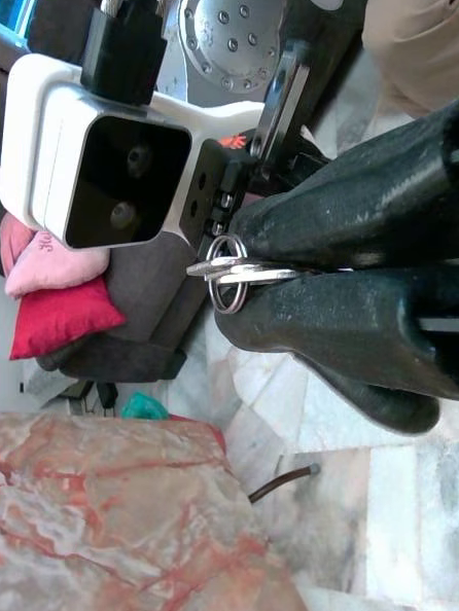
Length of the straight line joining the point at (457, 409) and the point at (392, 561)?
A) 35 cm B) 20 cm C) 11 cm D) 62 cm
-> A
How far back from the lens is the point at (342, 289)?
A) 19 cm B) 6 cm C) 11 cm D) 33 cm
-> B
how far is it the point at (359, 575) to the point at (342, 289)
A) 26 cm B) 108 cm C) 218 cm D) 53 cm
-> B
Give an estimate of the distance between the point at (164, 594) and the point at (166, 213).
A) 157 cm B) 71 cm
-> B
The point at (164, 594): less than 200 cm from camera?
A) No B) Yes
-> B
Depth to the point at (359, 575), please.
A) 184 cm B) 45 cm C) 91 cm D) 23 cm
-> C
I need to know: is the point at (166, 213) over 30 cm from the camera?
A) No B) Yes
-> A
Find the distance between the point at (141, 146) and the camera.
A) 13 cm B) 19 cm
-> A
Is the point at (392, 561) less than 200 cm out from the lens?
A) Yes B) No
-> A
